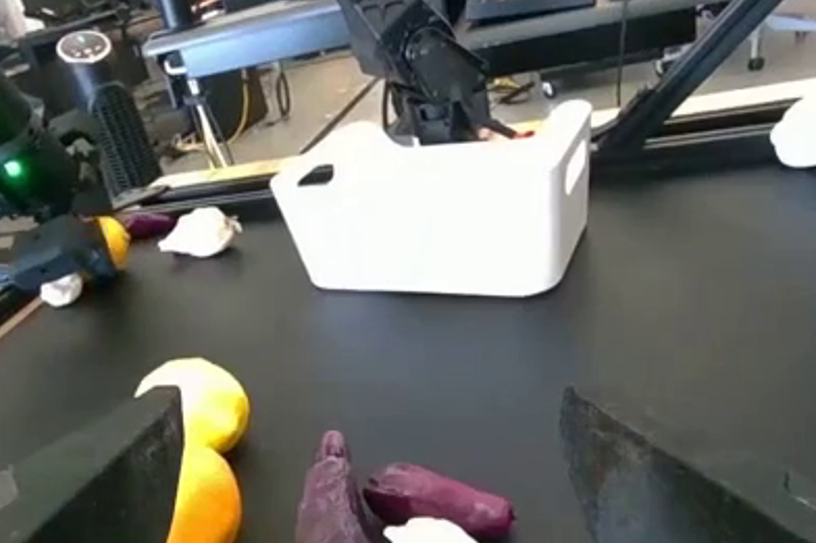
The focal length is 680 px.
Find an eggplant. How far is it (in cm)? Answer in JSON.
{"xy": [406, 489], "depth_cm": 26.8}
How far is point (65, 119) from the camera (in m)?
0.588
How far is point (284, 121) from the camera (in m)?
3.964
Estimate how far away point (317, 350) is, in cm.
42.2
